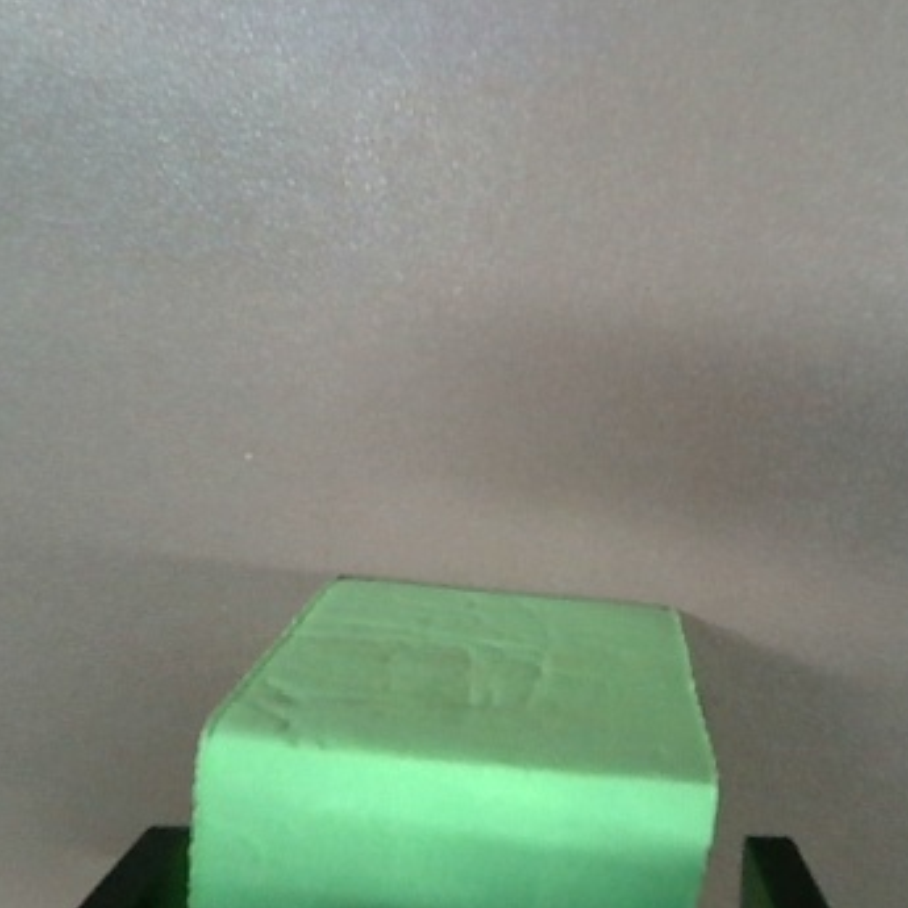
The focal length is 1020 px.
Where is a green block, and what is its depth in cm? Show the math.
Pixel: (454, 798)
Edges: (192, 849), (701, 880)
Size in pixels = sqrt((701 - 192)^2 + (880 - 849)^2) = 510 px
Real size: about 5.9 cm
Depth = focal length * real size / size in pixels = 1020 * 5.9 / 510 = 11.8 cm
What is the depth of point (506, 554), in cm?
17.2
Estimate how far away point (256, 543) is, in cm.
17.3
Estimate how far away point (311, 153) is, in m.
0.157
